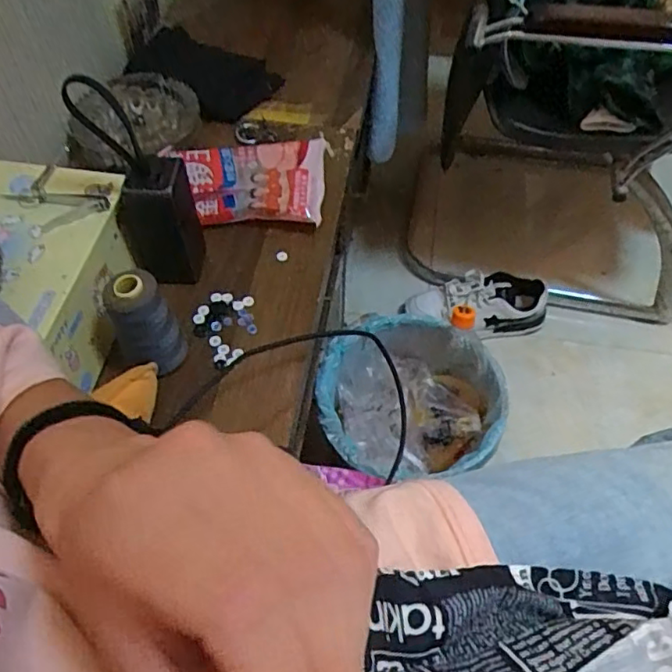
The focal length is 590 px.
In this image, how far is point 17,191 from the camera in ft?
1.748

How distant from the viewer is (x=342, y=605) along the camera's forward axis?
0.146 meters

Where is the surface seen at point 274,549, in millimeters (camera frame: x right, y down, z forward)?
(-15, 52, 142)

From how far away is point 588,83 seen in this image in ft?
2.825

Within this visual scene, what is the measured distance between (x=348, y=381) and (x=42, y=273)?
0.457 m

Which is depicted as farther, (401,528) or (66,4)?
(66,4)

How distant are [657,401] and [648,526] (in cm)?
84.0

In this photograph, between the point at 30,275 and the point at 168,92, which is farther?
the point at 168,92

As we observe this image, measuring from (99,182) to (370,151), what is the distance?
22.11 inches

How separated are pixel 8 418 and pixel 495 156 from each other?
1.345m

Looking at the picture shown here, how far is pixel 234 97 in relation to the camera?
79.1cm

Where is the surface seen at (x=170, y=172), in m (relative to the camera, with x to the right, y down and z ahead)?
(-0.145, -0.144, 0.515)

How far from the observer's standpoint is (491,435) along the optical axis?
30.00 inches

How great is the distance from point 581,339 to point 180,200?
89.9 centimetres

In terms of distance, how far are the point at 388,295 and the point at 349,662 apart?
41.57 inches

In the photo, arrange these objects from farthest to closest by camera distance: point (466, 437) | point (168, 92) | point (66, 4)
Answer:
point (466, 437)
point (168, 92)
point (66, 4)

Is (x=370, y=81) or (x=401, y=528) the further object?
(x=370, y=81)

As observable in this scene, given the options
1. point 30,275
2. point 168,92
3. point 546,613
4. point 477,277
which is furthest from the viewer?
point 477,277

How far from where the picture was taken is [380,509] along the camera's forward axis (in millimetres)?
384

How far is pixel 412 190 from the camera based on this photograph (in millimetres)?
1317

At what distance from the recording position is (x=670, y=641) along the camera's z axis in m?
0.321

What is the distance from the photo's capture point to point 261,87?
0.767 meters

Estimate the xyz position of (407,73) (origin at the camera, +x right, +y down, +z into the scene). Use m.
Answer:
(0.125, -0.459, 1.027)
